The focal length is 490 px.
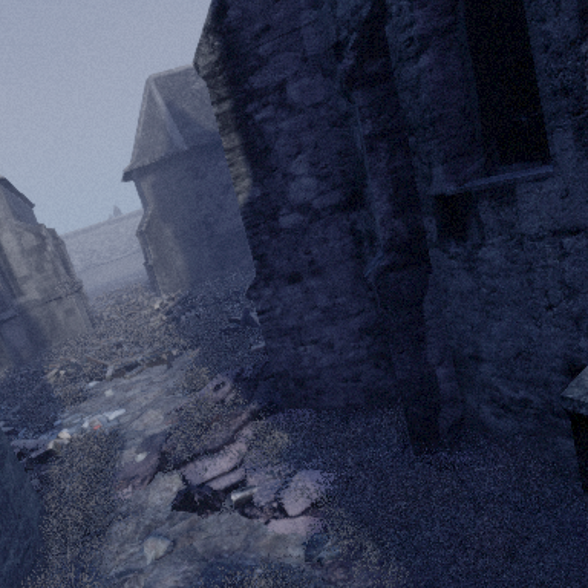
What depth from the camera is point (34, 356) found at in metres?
18.0

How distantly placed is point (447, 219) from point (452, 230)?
10 cm

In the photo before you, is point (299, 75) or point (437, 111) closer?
point (437, 111)

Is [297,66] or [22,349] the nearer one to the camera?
[297,66]

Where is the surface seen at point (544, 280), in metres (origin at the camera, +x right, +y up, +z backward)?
(1.78, 0.06, -3.89)

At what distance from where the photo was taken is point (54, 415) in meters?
10.7

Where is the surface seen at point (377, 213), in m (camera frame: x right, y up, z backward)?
(0.75, 0.73, -4.93)

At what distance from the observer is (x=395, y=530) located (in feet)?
13.7

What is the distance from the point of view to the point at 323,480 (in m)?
5.12

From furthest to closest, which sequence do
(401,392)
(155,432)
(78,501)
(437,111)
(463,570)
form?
(155,432) > (78,501) > (401,392) > (437,111) > (463,570)

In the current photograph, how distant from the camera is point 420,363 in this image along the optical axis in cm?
520

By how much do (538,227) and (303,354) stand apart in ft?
11.1

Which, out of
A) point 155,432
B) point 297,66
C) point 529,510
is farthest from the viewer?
point 155,432

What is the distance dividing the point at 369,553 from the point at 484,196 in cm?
303

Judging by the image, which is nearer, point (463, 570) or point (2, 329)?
point (463, 570)

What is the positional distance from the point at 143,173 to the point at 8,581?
24.9 meters

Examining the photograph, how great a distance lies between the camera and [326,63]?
5552 millimetres

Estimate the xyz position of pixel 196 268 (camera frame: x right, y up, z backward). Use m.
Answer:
(-5.57, 1.29, -27.27)

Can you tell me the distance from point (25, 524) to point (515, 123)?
245 inches

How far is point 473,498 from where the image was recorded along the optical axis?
4.46m

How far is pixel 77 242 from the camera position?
74.6 m

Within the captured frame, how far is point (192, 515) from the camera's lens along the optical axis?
5467 millimetres

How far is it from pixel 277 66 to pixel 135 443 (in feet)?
20.1
